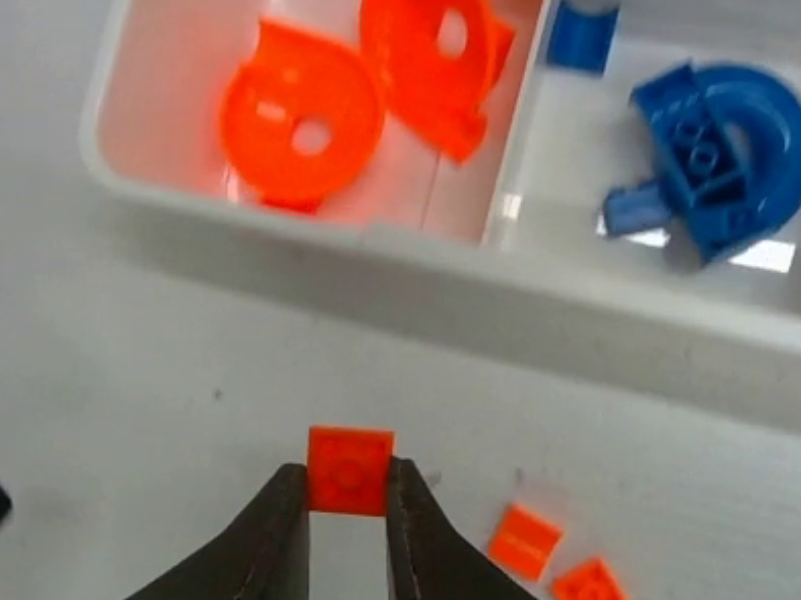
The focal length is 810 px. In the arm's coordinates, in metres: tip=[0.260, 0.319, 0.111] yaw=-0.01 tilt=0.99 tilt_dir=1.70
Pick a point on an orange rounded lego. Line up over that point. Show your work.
Orange rounded lego: at (303, 80)
Going straight down, the gripper lands at: (350, 480)
Error right in the image ≈ -0.028 m
Error up in the image ≈ 0.110 m
Image right, in the arm's axes = (cos(yaw), sin(yaw)) = (cos(-0.01), sin(-0.01)) = (1.000, -0.010)
Image up, in the arm's axes = (-sin(yaw), cos(yaw)) = (0.010, 1.000)
Move = error right × image right + error up × image up = -0.028 × (1.000, -0.010) + 0.110 × (0.010, 1.000) = (-0.027, 0.110) m
Target = tip + move = (0.260, 0.319) + (-0.027, 0.110) = (0.233, 0.429) m
Length of the move = √((-0.027)² + 0.110²) = 0.113 m
Lined up already (within 0.02 m)? 0.113 ≥ 0.02, so no
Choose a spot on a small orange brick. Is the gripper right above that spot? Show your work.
Small orange brick: at (525, 537)
Going straight down, the gripper lands at: (350, 480)
Error right in the image ≈ 0.029 m
Error up in the image ≈ -0.019 m
Image right, in the arm's axes = (cos(yaw), sin(yaw)) = (cos(-0.01), sin(-0.01)) = (1.000, -0.010)
Image up, in the arm's axes = (-sin(yaw), cos(yaw)) = (0.010, 1.000)
Move = error right × image right + error up × image up = 0.029 × (1.000, -0.010) + (-0.019) × (0.010, 1.000) = (0.029, -0.019) m
Target = tip + move = (0.260, 0.319) + (0.029, -0.019) = (0.289, 0.300) m
Length of the move = √(0.029² + (-0.019)²) = 0.035 m
Lined up (within 0.02 m)? 0.035 ≥ 0.02, so no
